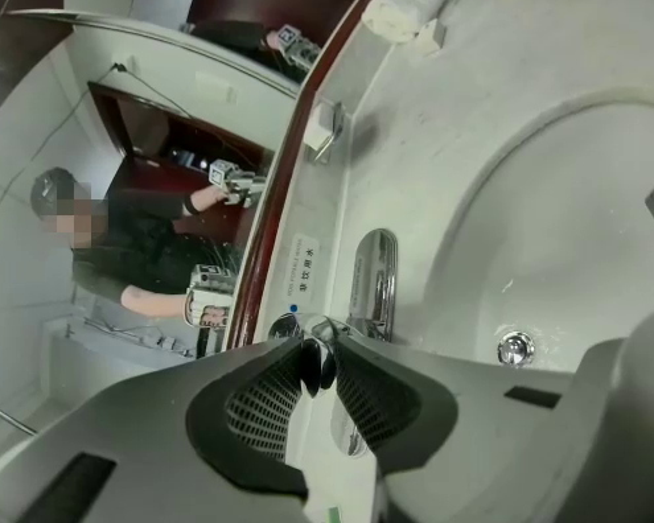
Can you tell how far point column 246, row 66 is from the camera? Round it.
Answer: 46 centimeters
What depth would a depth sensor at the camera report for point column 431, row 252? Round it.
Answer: 18 centimeters
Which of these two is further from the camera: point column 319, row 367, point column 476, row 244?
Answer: point column 476, row 244
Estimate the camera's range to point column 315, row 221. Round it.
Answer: 30 centimeters
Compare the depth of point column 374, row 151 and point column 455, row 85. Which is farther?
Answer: point column 374, row 151
